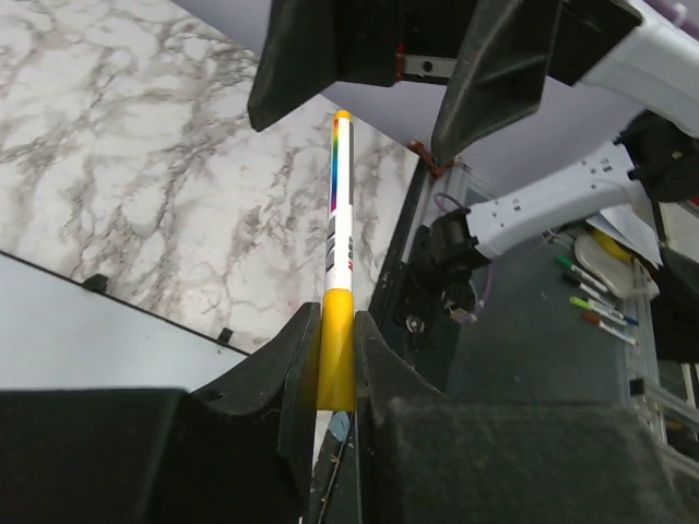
Which of pixel <156, 251> and pixel <429, 85> is at the front, depth-wise? Reply in plain English.
Pretty sure it's pixel <156, 251>.
If you stretched a string from pixel <194, 340> straight to pixel <156, 251>, how long would it be? Reply in plain English.
It's about 13.6 cm.
Would you say pixel <228, 292> lies more than 25 cm from where the camera is?
yes
Find the distance between pixel <33, 207> and the camera. Reply in plain English.
Looks like 49.4 cm.
What depth does the camera see pixel <128, 87> at? Reply in plain English.
Somewhere near 62.2 cm.
